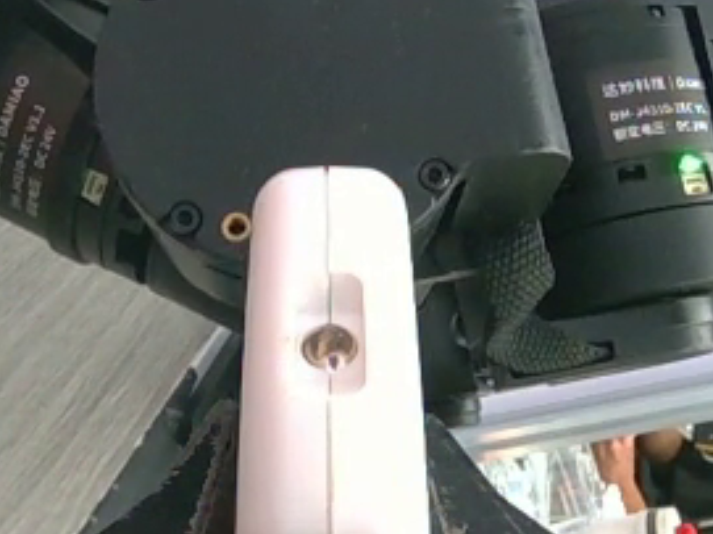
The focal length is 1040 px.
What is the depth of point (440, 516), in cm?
10.1
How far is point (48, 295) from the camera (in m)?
0.42
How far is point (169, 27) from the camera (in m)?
0.15
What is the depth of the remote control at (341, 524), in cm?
8.5
